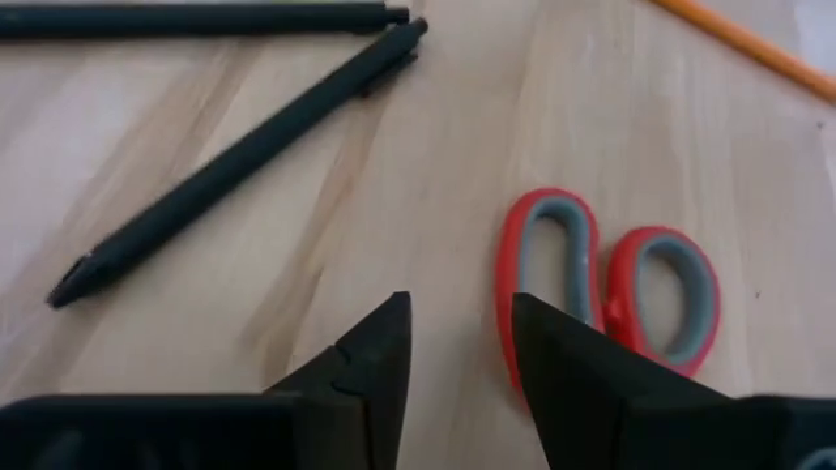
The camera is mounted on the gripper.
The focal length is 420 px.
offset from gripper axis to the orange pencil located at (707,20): Right 12.8 cm; up 8.3 cm.
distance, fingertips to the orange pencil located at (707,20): 20.2 cm.
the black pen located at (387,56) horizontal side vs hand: Left.
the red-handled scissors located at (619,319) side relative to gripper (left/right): Right.
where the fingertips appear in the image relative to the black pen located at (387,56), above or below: Below.
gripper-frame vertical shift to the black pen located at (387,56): Up 6.3 cm.
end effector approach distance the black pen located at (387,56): 6.5 cm.
